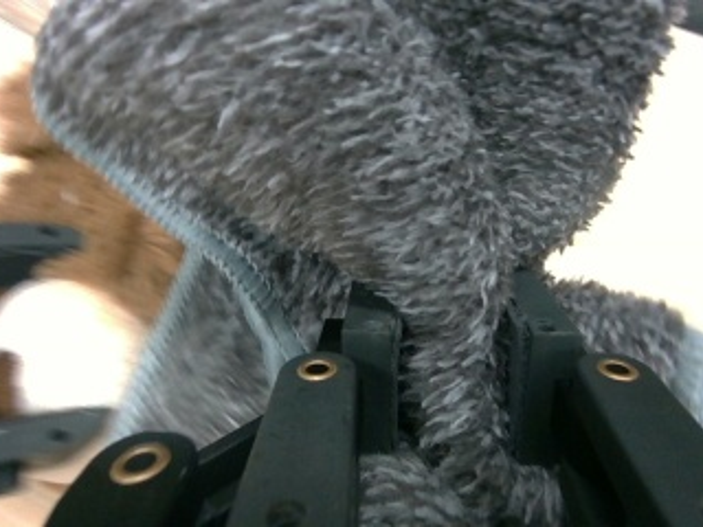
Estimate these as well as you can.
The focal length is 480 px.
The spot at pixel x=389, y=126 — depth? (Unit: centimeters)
7.4 centimeters, roughly.
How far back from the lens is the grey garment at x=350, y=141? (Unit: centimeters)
Roughly 7.4 centimeters from the viewpoint.
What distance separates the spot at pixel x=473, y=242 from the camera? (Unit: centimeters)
Somewhere near 7.9 centimeters.
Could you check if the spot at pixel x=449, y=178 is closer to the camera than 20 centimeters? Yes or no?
yes
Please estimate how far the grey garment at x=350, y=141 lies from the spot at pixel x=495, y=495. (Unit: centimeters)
Approximately 6.6 centimeters.
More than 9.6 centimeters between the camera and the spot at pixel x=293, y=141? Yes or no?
no
